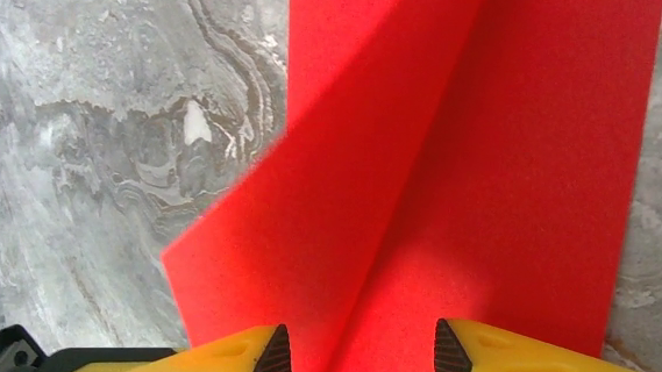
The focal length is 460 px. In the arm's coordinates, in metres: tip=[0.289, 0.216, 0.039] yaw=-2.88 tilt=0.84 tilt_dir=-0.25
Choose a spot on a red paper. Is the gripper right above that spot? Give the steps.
Red paper: pixel (485, 208)
Where the gripper would land: (424, 313)
Offset right in the picture: about 0.016 m
Offset up in the picture: about 0.027 m
Picture right, in the arm's axes = (cos(yaw), sin(yaw)) = (cos(-2.88), sin(-2.88)) = (-0.966, -0.259)
Picture up, in the arm's axes = (-sin(yaw), cos(yaw)) = (0.259, -0.966)
Move = offset right * picture right + offset up * picture up = 0.016 * (-0.966, -0.259) + 0.027 * (0.259, -0.966) = (-0.008, -0.030) m
Goal = tip + move = (0.289, 0.216) + (-0.008, -0.030) = (0.281, 0.186) m
Length of the move = sqrt((-0.008)^2 + (-0.030)^2) = 0.031 m
Lined up (within 0.02 m)? 0.031 >= 0.02, so no
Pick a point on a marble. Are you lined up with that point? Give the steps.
Marble: pixel (136, 5)
Where the gripper would land: (424, 313)
Offset right in the picture: about -0.156 m
Offset up in the picture: about 0.106 m
Picture right, in the arm's axes = (cos(yaw), sin(yaw)) = (cos(-2.88), sin(-2.88)) = (-0.966, -0.259)
Picture up, in the arm's axes = (-sin(yaw), cos(yaw)) = (0.259, -0.966)
Move = offset right * picture right + offset up * picture up = -0.156 * (-0.966, -0.259) + 0.106 * (0.259, -0.966) = (0.178, -0.062) m
Goal = tip + move = (0.289, 0.216) + (0.178, -0.062) = (0.467, 0.154) m
Length of the move = sqrt(0.178^2 + (-0.062)^2) = 0.188 m
Lined up (within 0.02 m)? 0.188 >= 0.02, so no
